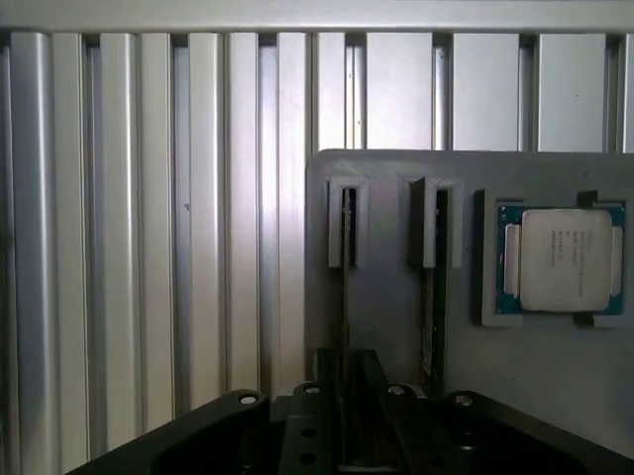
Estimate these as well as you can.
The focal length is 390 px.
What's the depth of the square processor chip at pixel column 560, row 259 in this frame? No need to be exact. 16 cm
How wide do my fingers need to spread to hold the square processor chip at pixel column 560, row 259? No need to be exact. 5 cm
